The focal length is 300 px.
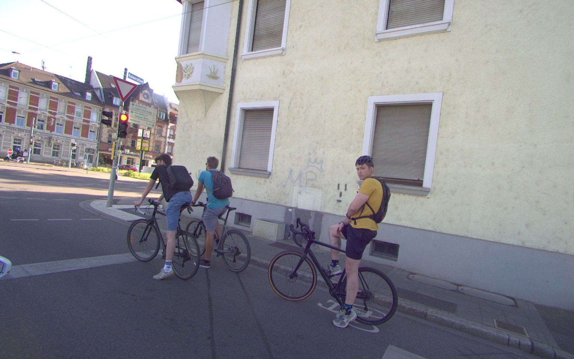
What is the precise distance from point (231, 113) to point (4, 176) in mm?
14975

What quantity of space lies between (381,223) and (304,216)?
159 inches

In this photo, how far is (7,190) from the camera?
35.5ft

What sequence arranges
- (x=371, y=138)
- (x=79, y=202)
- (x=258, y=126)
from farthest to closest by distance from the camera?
1. (x=79, y=202)
2. (x=258, y=126)
3. (x=371, y=138)

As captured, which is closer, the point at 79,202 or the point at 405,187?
the point at 405,187

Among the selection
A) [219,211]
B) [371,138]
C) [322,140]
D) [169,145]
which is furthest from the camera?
[169,145]

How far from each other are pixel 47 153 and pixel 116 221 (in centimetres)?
5322

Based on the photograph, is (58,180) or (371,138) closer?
(371,138)

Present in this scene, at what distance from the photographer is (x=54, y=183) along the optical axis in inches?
632

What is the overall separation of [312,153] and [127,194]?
12.3 metres

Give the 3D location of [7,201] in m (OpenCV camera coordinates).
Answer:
(-8.31, 0.40, 8.72)

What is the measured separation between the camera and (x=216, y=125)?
933cm

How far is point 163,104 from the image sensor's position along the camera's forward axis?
225ft

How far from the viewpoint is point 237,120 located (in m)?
8.88

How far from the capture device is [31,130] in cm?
4219

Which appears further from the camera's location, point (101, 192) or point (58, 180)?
point (58, 180)

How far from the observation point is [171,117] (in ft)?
222

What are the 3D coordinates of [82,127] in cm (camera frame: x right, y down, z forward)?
(-3633, -1013, 5211)

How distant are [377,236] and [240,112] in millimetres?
6503

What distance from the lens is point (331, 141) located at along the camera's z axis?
23.9 feet

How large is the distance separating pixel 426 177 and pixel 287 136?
11.8 ft

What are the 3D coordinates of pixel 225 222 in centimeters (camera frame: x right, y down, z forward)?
(-109, 58, 515)

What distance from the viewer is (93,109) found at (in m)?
53.2
